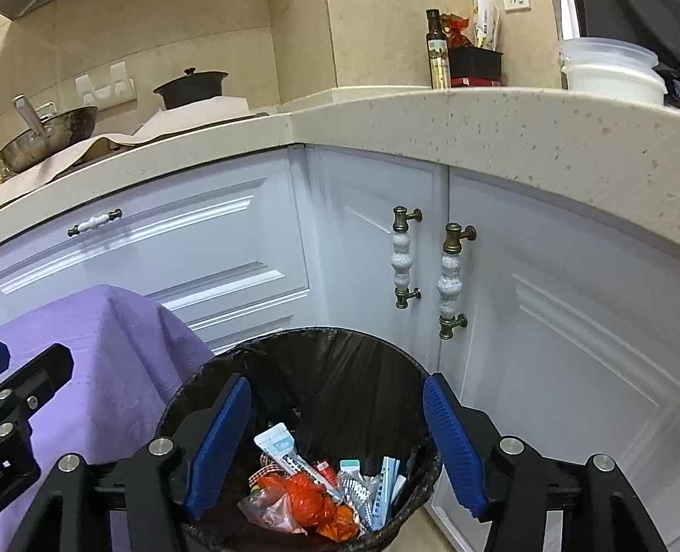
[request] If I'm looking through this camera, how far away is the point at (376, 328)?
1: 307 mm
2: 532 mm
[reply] 2
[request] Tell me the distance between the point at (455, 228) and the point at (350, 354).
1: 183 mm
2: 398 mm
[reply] 1
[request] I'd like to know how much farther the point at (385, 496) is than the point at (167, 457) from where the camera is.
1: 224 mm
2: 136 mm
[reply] 1
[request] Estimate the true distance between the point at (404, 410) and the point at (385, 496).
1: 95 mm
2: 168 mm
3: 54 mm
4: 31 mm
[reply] 1
